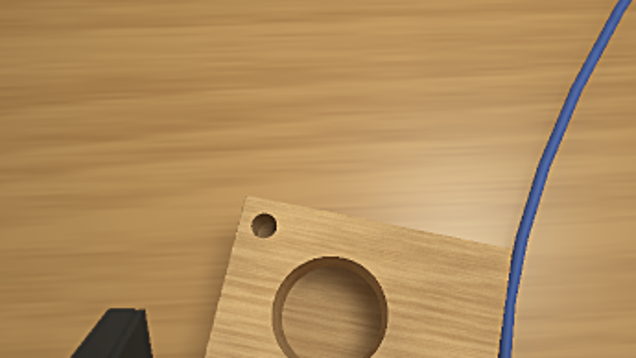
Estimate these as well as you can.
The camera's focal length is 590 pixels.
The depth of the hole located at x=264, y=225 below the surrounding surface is 2.0 cm.
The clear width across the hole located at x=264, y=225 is 1.0 cm.
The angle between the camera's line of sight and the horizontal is 75 degrees.
